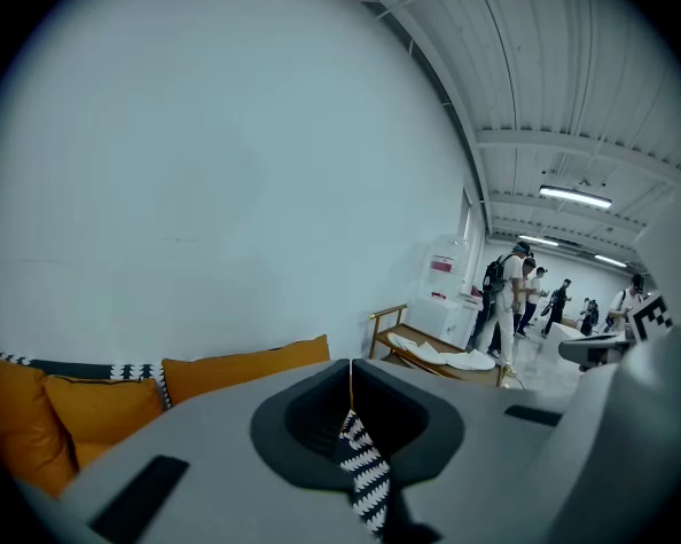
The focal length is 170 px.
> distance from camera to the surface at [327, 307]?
Approximately 74.1 centimetres
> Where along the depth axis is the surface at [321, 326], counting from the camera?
Approximately 74.4 centimetres
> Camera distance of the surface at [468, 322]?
Approximately 160.2 centimetres
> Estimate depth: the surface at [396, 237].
Approximately 97.9 centimetres
